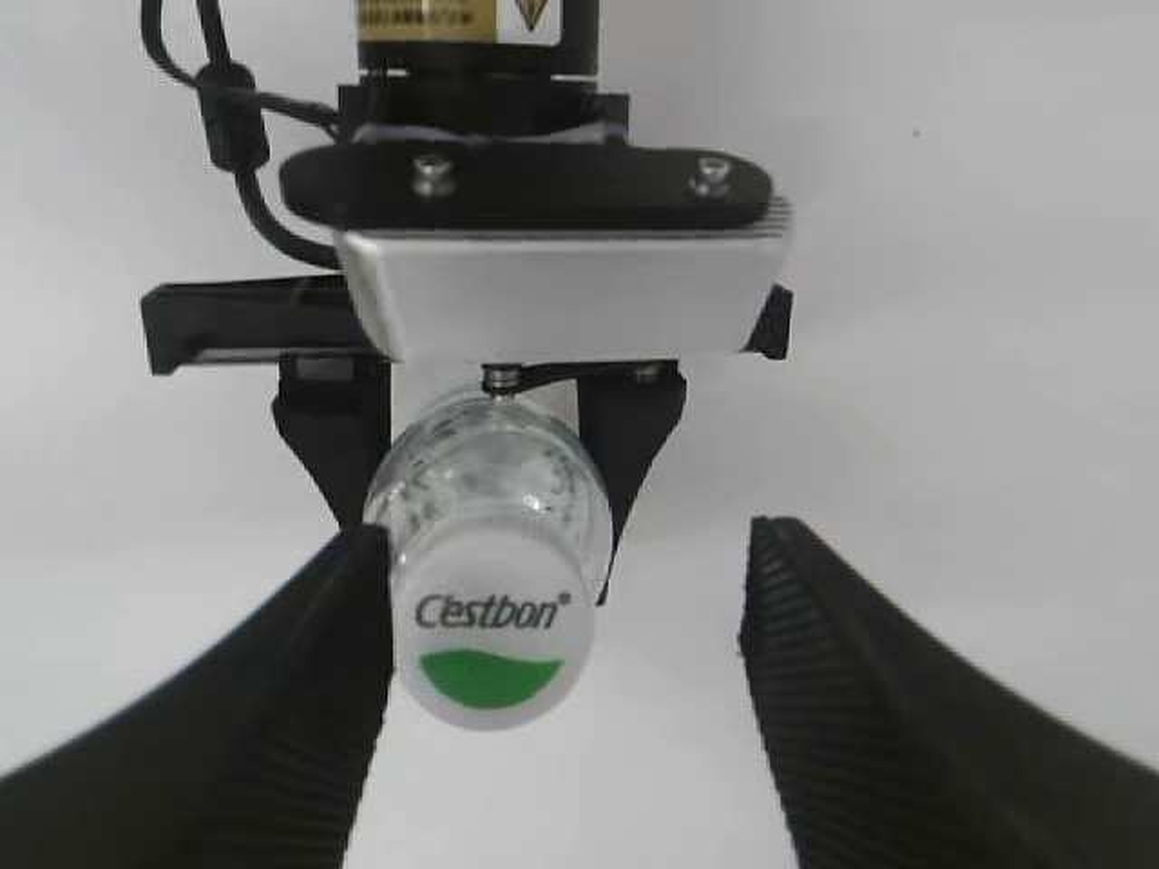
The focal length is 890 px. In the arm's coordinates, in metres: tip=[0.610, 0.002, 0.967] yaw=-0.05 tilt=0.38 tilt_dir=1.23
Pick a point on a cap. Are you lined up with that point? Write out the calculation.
Cap: at (491, 643)
Going straight down, the gripper lands at: (561, 559)
Offset right in the picture ≈ -0.010 m
Offset up in the picture ≈ -0.013 m
Picture right, in the arm's axes = (cos(yaw), sin(yaw)) = (cos(-0.05), sin(-0.05)) = (0.999, -0.050)
Picture up, in the arm's axes = (-sin(yaw), cos(yaw)) = (0.050, 0.999)
Move = offset right · picture right + offset up · picture up = -0.010 · (0.999, -0.050) + (-0.013) · (0.050, 0.999) = (-0.011, -0.012) m
New position = tip + move = (0.610, 0.002) + (-0.011, -0.012) = (0.599, -0.010) m
Length of the move = √((-0.011)² + (-0.012)²) = 0.016 m
Lined up (within 0.02 m)? 0.016 < 0.02, so yes
